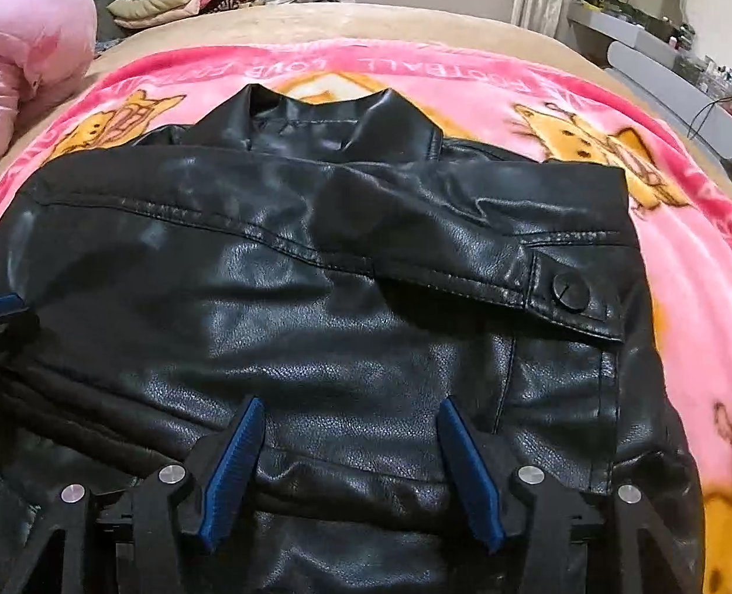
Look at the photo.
**Depth of pixel [282, 26] minus depth of pixel [537, 193]?
A) 56 centimeters B) 84 centimeters C) 38 centimeters**
A

**In terms of depth, which comes first from the camera: pixel [244, 283] or pixel [282, 411]?
A) pixel [282, 411] B) pixel [244, 283]**
A

**how about pixel [611, 313], is it farther than 5 centimeters from the camera
A) No B) Yes**
B

**Looking at this photo, what's the depth of pixel [289, 497]?
A) 7 centimeters B) 14 centimeters C) 10 centimeters D) 21 centimeters**
C

**How far away from the viewer does pixel [269, 466] sit?
A) 43 centimeters B) 21 centimeters C) 5 centimeters D) 10 centimeters**
D

**Tell me how far it is between pixel [289, 497] and pixel [537, 193].
A) 9 centimeters B) 17 centimeters C) 34 centimeters D) 66 centimeters**
B

